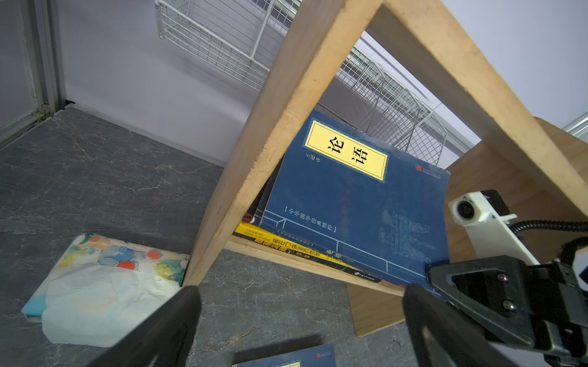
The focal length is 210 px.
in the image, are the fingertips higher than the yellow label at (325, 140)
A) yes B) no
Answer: B) no
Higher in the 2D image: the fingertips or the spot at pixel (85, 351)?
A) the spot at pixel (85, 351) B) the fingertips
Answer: B) the fingertips
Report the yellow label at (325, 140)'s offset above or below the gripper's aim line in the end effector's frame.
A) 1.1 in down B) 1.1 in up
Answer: B) 1.1 in up
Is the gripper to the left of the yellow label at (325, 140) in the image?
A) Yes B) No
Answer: A) Yes
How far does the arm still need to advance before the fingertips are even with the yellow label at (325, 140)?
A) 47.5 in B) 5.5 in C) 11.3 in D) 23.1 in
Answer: B) 5.5 in
